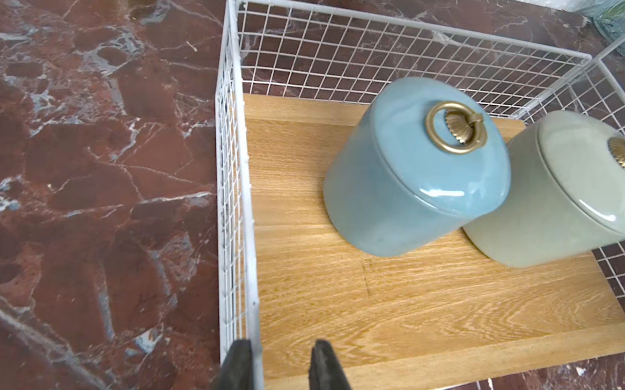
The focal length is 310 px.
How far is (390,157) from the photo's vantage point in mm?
139

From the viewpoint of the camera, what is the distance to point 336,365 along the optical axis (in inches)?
3.38

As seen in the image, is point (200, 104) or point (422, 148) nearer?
point (422, 148)

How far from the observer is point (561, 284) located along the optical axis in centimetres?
25.9

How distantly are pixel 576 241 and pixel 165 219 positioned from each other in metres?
0.234

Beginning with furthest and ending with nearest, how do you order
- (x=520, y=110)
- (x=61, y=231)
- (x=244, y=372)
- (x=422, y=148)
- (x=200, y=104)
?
(x=520, y=110) > (x=200, y=104) > (x=61, y=231) > (x=422, y=148) > (x=244, y=372)

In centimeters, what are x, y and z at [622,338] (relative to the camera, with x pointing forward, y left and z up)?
(25.6, -22.2, -9.6)

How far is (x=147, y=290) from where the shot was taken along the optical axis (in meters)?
0.167

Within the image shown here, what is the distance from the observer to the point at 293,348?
0.568 feet

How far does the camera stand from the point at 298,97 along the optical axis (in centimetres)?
25.9

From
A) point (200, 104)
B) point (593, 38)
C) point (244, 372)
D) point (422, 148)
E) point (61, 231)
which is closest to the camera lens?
point (244, 372)

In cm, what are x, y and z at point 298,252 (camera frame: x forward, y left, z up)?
(19.4, 1.0, -3.2)

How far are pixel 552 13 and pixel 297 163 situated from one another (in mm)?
519

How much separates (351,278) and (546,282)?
0.517ft

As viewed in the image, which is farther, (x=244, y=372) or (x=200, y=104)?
(x=200, y=104)

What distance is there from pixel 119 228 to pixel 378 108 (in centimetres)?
15.5

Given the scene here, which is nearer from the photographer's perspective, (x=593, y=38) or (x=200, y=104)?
(x=200, y=104)

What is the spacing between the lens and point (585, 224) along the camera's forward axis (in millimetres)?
177

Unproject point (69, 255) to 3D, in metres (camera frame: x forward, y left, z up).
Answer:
(0.160, 0.131, -0.031)

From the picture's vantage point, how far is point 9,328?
0.140m

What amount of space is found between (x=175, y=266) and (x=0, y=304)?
0.267ft

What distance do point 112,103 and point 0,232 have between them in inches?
3.78

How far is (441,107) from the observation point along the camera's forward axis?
0.145 m
